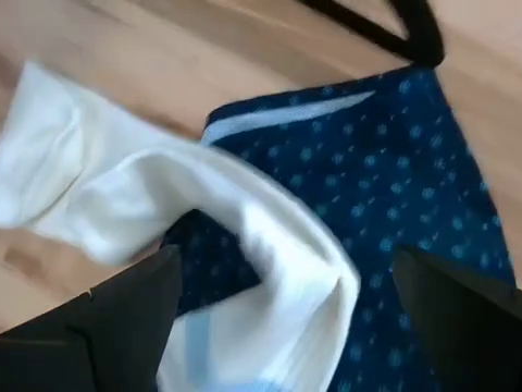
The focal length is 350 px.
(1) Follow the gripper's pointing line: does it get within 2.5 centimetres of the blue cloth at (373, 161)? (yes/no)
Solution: No.
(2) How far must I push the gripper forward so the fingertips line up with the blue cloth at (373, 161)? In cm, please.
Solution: 6.0 centimetres.
